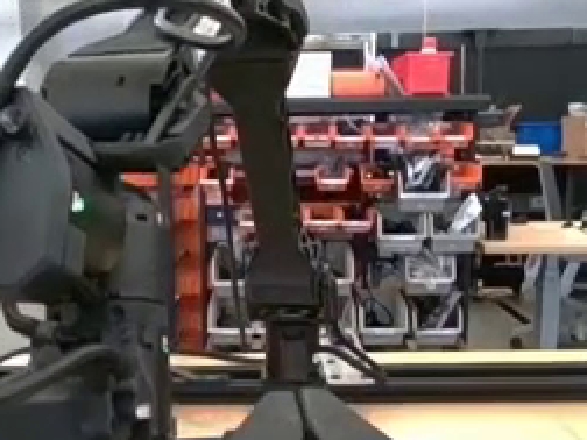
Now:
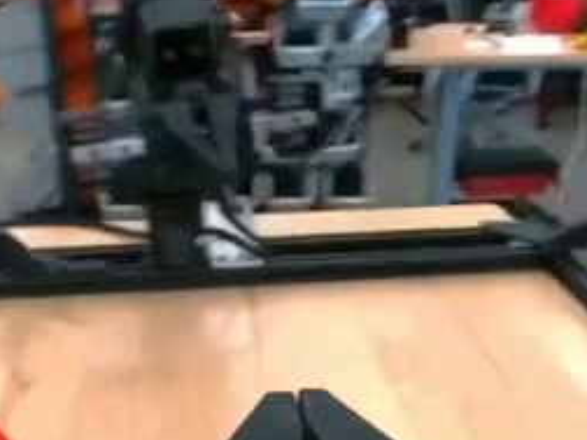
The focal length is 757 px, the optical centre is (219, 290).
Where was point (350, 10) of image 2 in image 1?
[448, 203]
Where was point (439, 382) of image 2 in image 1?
out of view
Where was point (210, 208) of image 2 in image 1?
[327, 330]
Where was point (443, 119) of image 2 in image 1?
[544, 309]
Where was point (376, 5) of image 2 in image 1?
[472, 199]
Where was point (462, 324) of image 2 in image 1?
[576, 439]
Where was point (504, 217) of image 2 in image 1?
out of view
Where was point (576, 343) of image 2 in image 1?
out of view
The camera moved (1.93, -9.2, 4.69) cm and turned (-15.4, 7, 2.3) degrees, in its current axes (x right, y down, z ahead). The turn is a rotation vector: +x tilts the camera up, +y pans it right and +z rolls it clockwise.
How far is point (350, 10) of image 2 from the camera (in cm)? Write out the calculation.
Match in image 1: (448, 203)
Lens distortion: small
Without the rotation = (448, 203) rotated by (15.4, -7, -2.3) degrees = (354, -17)
Parallax in y = -17 - 10 = -27 px
Pixels from centre = -17 - 290 = -307 px
Depth = (focal length · move down - pixels from centre · move ahead) / parallax = (757 · (-9.2) - (-307) · 4.69) / (-27) = (-6964.4 - (-1439.83)) / (-27) = -5524.57 / (-27) = 204.6 cm
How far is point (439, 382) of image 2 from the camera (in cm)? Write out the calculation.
Match in image 1: out of view, so can't triangulate
Depth ≈ 55.8 cm
